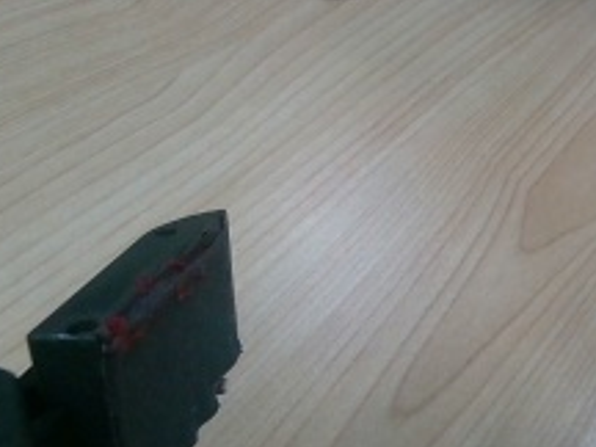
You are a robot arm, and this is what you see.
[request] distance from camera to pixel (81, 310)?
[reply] 7.2 centimetres.
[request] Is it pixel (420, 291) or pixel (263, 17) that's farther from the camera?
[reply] Pixel (263, 17).
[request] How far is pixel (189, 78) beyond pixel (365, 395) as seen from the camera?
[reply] 8.1 centimetres.
